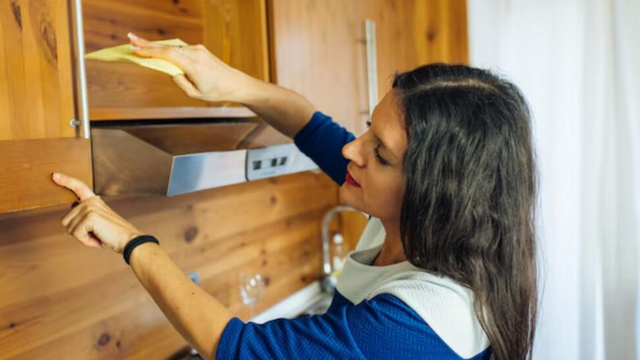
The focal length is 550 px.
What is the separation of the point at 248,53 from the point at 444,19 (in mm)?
1024

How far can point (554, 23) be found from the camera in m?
1.69

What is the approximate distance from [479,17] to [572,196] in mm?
659

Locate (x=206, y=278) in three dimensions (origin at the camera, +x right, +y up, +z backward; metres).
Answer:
(-0.33, -0.28, -1.59)

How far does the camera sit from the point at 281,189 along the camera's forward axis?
1.91 meters

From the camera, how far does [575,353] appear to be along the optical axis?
1.70 meters

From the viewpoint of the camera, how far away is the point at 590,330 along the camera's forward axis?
5.49ft

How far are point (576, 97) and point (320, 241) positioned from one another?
105cm

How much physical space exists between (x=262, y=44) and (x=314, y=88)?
0.73 feet

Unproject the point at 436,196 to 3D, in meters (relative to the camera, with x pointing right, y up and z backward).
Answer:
(0.17, -0.02, -0.80)

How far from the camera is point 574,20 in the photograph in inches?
65.2

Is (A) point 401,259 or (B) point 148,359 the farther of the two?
(B) point 148,359

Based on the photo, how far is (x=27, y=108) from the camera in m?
0.80

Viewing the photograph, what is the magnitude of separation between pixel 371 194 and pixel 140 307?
2.59 feet

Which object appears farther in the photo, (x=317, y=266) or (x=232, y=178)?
(x=317, y=266)

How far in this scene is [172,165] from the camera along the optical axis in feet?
3.21

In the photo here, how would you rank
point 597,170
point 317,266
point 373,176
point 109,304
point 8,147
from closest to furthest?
point 8,147
point 373,176
point 109,304
point 597,170
point 317,266

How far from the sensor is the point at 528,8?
5.71 ft

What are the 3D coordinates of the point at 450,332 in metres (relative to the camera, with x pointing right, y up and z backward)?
(0.18, -0.21, -0.76)

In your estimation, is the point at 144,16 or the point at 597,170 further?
the point at 597,170

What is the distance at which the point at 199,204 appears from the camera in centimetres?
155

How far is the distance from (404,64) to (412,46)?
10 cm

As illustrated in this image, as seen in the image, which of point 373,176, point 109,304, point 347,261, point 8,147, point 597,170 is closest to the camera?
point 8,147
